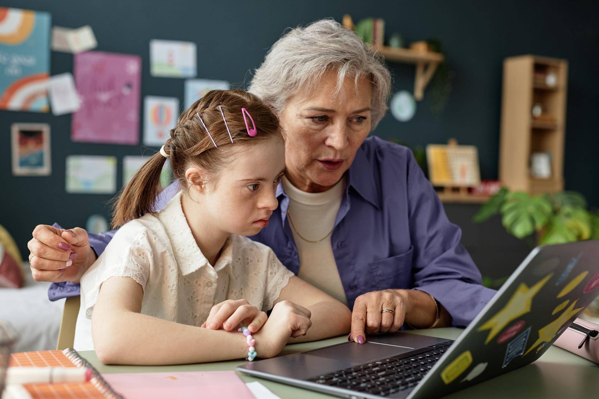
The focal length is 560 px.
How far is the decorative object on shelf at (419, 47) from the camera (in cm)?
433.2
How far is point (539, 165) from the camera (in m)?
4.773
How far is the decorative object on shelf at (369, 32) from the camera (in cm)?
414.5
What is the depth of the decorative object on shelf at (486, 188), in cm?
458.2
